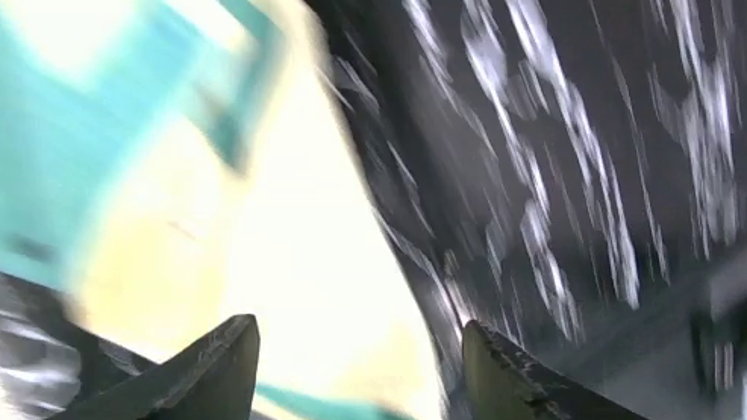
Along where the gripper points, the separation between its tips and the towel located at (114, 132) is 13 centimeters.
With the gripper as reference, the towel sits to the left.
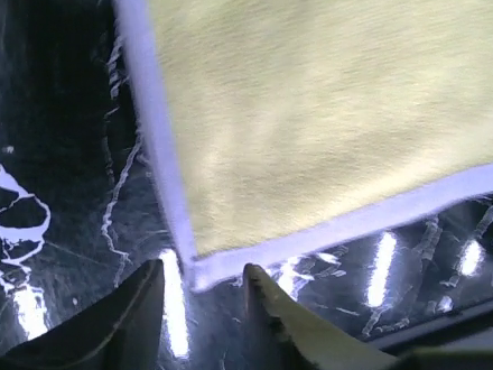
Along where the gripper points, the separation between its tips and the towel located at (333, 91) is 6 centimeters.
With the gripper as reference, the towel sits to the right.
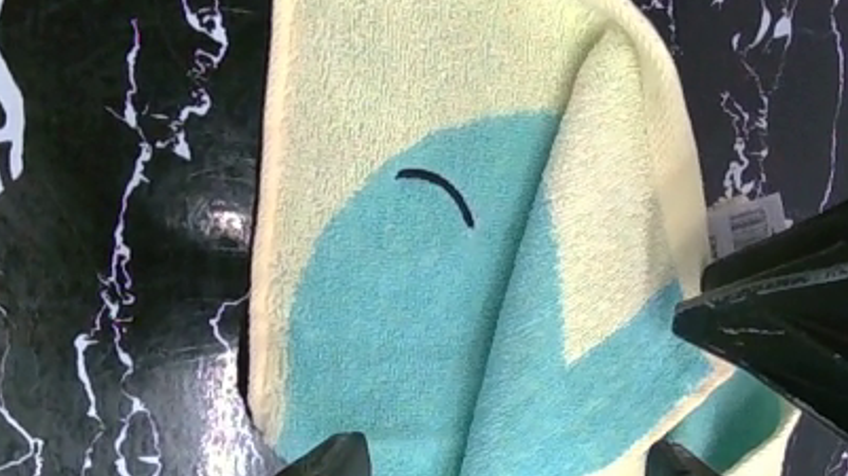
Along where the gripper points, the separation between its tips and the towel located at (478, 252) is 11 centimeters.
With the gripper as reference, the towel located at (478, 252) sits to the left.
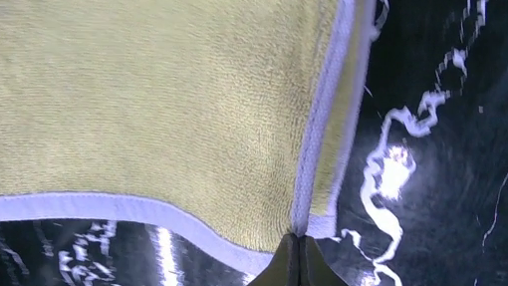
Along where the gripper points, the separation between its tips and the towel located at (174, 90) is 6 centimeters.
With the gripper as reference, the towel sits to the left.
